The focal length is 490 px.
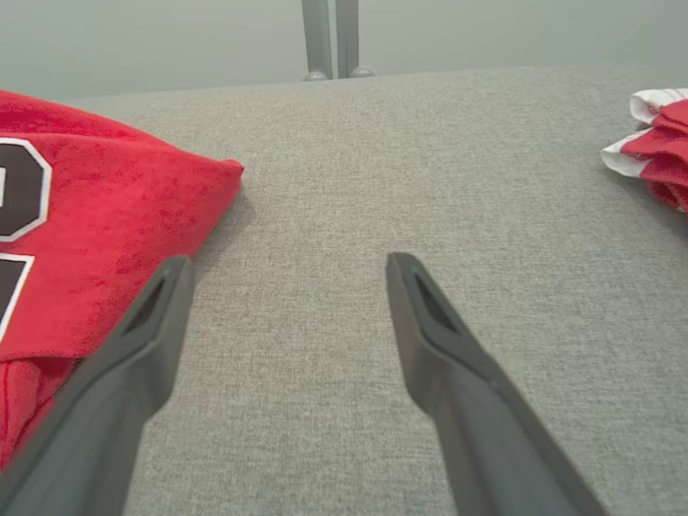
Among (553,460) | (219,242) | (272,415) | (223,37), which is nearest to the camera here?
(553,460)

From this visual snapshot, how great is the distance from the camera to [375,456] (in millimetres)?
181

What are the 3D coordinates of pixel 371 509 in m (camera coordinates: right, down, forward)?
(0.009, 0.085, 0.170)

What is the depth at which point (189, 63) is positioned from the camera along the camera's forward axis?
27.82 inches

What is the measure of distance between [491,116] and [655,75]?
150mm

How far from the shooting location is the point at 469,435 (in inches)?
2.94

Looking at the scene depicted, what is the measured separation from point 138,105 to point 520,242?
32.9 centimetres

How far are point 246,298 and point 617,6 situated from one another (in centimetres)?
70.0

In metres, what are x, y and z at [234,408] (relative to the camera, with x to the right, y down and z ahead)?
(-0.043, 0.060, 0.192)

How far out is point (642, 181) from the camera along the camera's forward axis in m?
0.284

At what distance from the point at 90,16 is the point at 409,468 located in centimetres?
75.1

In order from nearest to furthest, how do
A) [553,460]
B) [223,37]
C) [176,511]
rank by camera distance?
1. [553,460]
2. [176,511]
3. [223,37]

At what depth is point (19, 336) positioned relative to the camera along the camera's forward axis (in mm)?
169

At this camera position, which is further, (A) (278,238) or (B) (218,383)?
(A) (278,238)

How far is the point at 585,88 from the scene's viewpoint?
1.244 ft

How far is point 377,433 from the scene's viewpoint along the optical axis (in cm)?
18.6

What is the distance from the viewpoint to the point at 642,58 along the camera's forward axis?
72.2 cm

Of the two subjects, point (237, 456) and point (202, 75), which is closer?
point (237, 456)

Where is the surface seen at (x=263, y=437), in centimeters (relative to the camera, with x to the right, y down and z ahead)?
(-3.1, 6.8, 18.5)

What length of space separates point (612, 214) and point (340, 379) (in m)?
0.168

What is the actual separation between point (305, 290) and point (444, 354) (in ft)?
0.492

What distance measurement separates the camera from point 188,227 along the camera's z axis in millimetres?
222

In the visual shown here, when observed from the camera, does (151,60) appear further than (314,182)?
Yes
